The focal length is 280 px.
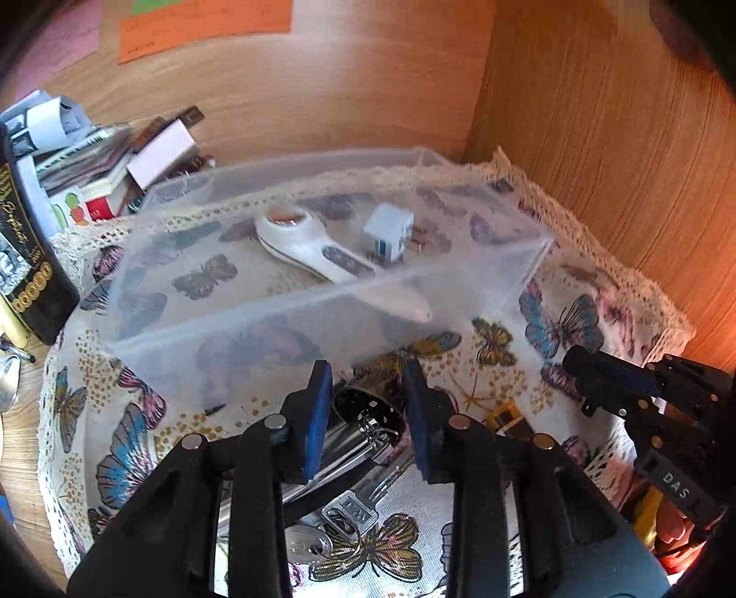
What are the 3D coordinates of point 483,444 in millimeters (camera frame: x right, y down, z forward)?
(32, 41, 67)

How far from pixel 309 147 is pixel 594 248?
1.330 ft

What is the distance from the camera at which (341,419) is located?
133 mm

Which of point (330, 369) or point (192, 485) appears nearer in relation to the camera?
point (192, 485)

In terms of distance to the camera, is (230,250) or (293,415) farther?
(230,250)

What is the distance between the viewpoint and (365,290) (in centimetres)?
11.3

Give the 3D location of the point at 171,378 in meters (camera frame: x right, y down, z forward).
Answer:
(-0.089, 0.037, 0.102)

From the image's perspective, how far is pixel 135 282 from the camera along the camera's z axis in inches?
7.00

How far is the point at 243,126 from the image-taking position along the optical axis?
0.274 m

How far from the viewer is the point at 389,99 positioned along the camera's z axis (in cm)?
32.8

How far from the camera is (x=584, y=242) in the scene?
0.293 meters

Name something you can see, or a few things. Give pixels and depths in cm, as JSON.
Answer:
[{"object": "butterfly-print cloth", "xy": [565, 322], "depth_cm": 20.8}, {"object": "small brass bell", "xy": [374, 400], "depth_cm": 11.9}, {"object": "white magnifier", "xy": [317, 251], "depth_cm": 19.8}]

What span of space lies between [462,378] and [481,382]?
0.54 inches

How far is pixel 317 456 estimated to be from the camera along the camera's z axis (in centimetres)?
8.0

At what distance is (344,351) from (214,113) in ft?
1.023

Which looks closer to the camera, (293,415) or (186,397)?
(293,415)

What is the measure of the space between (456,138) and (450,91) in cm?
9.0

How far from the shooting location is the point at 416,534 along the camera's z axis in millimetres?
100
